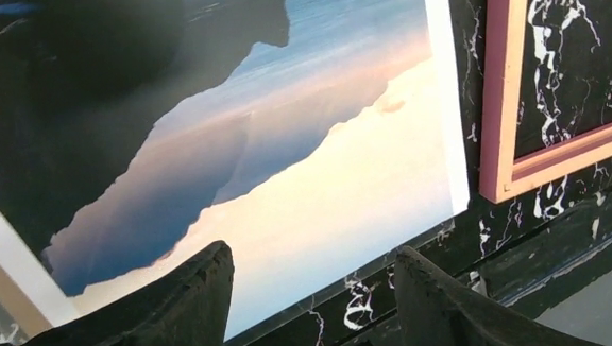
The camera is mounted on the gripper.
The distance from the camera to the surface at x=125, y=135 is 24.5 cm.
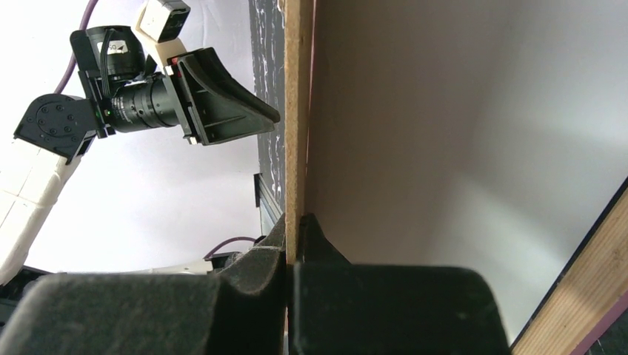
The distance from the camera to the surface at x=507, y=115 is 15.7 cm.
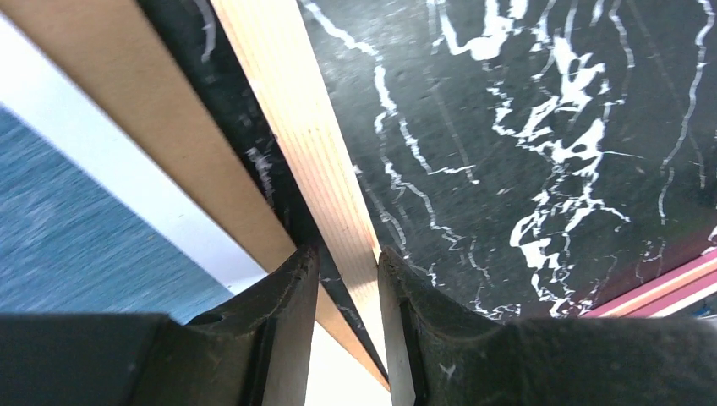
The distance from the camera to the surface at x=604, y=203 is 20.5 cm.
